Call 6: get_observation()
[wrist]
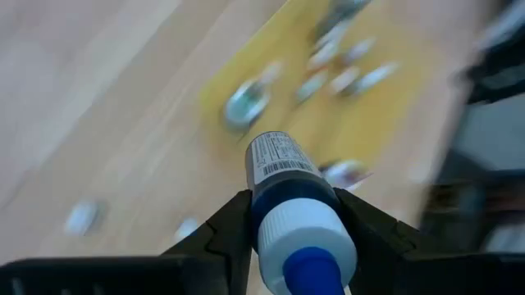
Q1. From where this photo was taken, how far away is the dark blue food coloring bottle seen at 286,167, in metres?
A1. 0.098m.

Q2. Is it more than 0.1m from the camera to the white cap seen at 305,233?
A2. No.

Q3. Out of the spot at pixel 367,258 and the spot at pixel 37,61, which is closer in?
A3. The spot at pixel 367,258.

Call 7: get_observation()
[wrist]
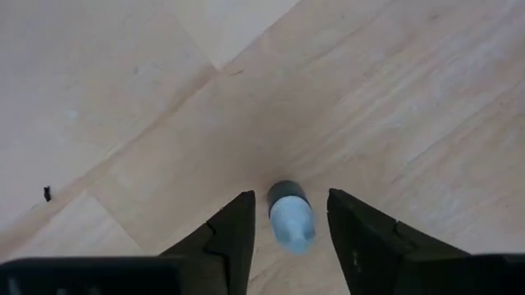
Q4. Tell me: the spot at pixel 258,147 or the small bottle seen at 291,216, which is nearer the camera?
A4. The small bottle seen at 291,216.

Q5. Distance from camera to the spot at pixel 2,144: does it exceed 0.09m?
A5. Yes.

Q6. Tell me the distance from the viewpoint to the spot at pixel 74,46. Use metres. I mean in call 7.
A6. 0.128m.

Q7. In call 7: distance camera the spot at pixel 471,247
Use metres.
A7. 0.143m.

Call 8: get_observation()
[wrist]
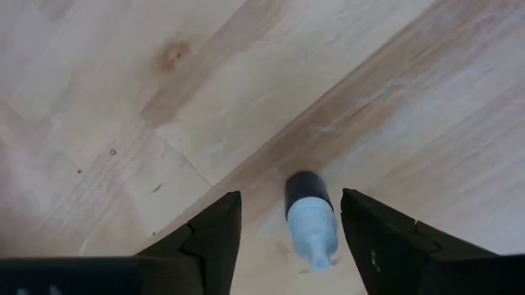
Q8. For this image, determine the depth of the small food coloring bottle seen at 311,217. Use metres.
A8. 0.093m.

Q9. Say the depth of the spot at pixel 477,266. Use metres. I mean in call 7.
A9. 0.039m.

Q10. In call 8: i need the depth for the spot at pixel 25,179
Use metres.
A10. 0.131m.

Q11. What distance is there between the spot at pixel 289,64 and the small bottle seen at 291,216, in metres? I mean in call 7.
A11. 0.073m.

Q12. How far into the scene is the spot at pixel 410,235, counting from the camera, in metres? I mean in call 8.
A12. 0.065m.

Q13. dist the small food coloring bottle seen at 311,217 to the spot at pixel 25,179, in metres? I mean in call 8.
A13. 0.141m.

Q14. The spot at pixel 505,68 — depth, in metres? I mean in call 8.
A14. 0.111m.

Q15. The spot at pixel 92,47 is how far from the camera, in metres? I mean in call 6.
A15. 0.293m.

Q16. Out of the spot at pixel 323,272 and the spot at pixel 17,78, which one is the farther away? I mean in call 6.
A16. The spot at pixel 17,78.

